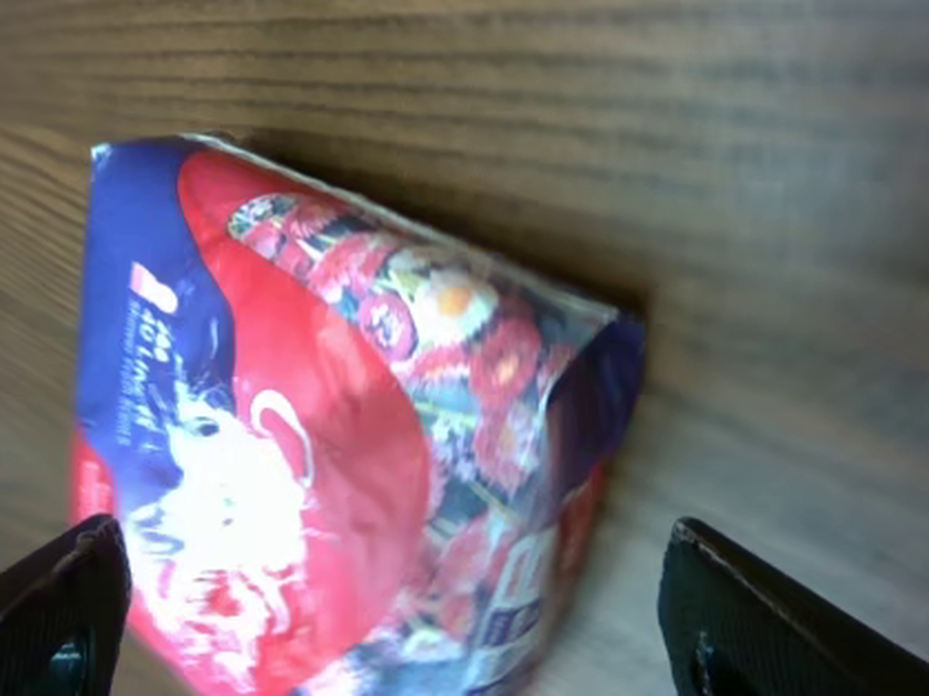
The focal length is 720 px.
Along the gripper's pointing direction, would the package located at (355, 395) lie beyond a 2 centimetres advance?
Yes.
